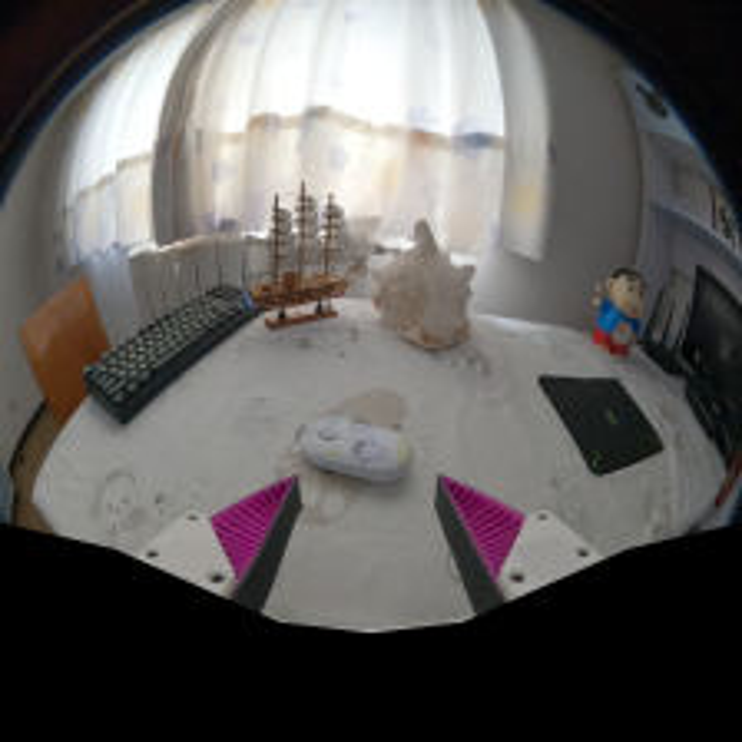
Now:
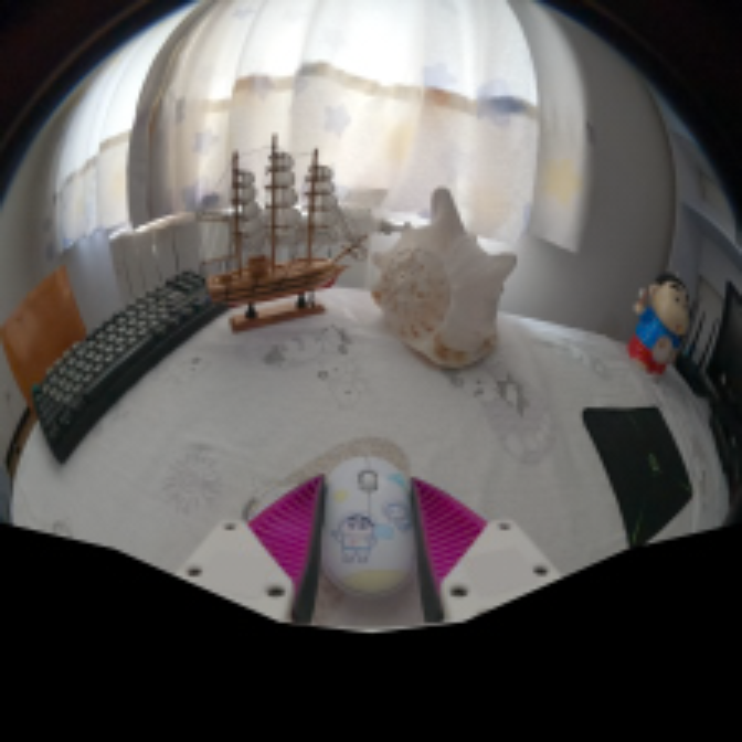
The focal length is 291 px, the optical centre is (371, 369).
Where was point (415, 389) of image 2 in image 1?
[407, 362]
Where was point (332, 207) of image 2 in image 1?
[343, 236]
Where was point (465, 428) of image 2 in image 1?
[444, 385]
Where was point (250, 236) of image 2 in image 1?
[286, 257]
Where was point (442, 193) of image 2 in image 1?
[422, 224]
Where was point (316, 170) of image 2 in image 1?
[331, 209]
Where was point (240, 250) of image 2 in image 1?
[277, 267]
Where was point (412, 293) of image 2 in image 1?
[402, 297]
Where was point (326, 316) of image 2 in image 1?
[338, 318]
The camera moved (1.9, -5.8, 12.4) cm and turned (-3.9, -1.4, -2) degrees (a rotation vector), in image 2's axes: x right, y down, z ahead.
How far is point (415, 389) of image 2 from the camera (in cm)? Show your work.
Same point in image 1: (407, 362)
Lens distortion: small
Corrected for the turn = (407, 362) rotated by (3.9, 1.4, 2) degrees = (415, 343)
Disparity in y = 343 - 389 = -46 px
Pixels from centre = 343 - 369 = -26 px
Depth = (focal length * move down - pixels from centre * move ahead) / disparity = (291 * (-5.8) - (-26) * 12.4) / (-46) = (-1687.8 - (-322.4)) / (-46) = -1365.4 / (-46) = 29.7 cm
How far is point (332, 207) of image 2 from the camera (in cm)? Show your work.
Same point in image 1: (343, 236)
Lens distortion: too large to triangulate
Depth: about 31.3 cm
